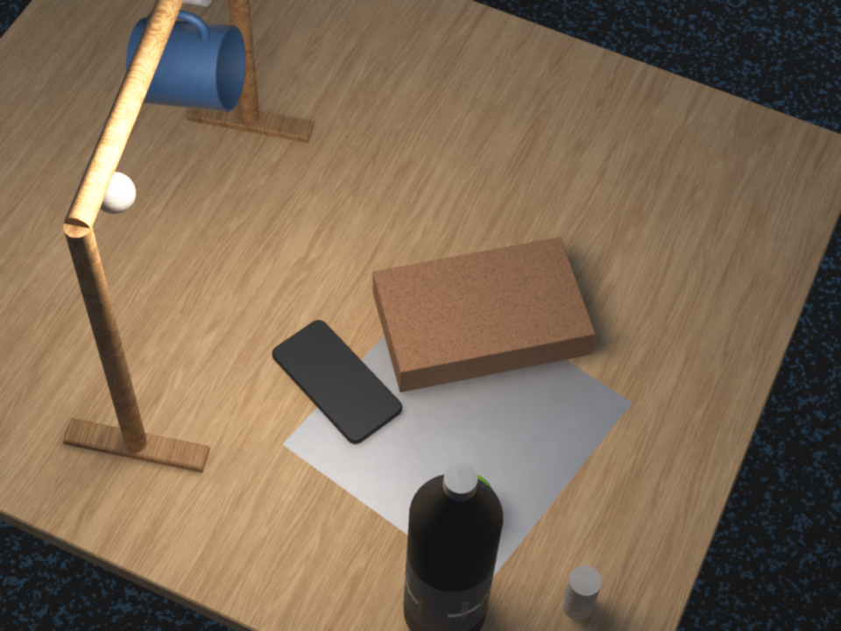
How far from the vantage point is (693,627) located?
91.60 inches

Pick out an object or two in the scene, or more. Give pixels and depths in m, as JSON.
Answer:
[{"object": "ball", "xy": [118, 194], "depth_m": 1.412}, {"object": "phone", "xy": [337, 381], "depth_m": 1.744}]

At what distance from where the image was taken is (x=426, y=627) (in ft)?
5.081

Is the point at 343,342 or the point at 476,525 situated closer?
the point at 476,525

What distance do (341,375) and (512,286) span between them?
0.225m

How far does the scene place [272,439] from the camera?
5.615 ft

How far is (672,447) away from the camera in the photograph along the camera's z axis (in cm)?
172.2

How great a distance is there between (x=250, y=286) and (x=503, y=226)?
1.048 feet

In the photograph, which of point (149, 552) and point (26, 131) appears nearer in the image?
point (149, 552)

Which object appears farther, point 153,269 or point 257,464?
point 153,269

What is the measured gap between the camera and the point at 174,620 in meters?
2.306

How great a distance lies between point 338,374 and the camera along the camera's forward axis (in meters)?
1.749

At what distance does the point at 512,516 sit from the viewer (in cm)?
167.0

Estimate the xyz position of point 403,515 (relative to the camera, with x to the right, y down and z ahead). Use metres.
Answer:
(-0.019, 0.219, 1.666)

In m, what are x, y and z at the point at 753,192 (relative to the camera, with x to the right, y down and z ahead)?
(0.420, -0.155, 1.920)

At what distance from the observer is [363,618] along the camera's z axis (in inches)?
63.07

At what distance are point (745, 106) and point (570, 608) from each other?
756 millimetres

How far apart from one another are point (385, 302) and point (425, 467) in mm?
199
